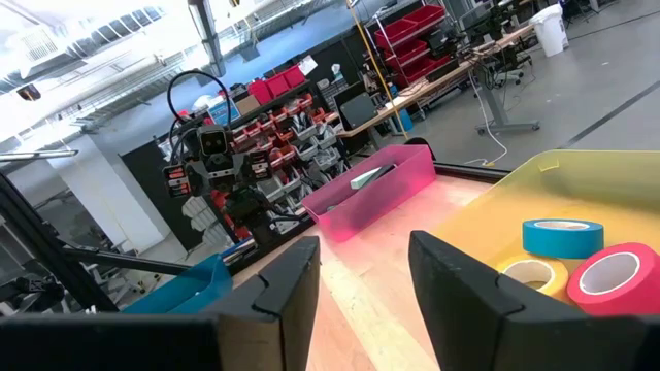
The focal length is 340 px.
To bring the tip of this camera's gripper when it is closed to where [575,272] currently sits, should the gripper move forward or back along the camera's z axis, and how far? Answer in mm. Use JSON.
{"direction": "forward", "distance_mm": 158}

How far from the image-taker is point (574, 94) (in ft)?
9.858

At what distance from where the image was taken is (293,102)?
7.845 ft

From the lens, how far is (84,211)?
4441mm

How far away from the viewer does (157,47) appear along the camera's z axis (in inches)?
154.53

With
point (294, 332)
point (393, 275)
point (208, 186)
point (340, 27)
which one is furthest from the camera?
point (340, 27)

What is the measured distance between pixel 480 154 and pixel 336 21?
126.93 inches

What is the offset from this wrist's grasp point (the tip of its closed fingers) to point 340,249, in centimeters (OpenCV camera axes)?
(0.7, 9.0, 48.0)

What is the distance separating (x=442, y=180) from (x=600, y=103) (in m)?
2.787

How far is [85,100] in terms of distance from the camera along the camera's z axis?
392.3cm

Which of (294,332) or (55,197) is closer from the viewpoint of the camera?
(294,332)

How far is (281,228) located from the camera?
0.792 m

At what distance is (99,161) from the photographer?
444.6 centimetres

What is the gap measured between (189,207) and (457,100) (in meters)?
4.127

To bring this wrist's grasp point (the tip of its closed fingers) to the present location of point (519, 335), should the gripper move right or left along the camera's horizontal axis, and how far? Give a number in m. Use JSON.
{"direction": "right", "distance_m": 0.020}

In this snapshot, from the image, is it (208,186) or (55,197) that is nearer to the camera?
(208,186)

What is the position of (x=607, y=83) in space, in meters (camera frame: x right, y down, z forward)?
(2.373, -0.895, 2.844)

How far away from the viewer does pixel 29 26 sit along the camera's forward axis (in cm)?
317.4

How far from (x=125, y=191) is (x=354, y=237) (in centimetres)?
487.3

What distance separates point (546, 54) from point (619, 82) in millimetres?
2250

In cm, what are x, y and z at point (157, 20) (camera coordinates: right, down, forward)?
(-189.5, -183.6, 362.2)

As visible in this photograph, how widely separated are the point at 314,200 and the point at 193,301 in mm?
329

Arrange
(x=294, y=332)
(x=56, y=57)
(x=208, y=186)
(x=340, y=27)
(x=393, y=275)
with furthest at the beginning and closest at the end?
(x=340, y=27)
(x=56, y=57)
(x=208, y=186)
(x=393, y=275)
(x=294, y=332)

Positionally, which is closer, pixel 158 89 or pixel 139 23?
pixel 139 23

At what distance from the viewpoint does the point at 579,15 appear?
188.71 inches

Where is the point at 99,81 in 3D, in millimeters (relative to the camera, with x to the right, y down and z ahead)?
(-2660, -1223, 3814)

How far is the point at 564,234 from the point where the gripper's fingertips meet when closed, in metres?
0.258
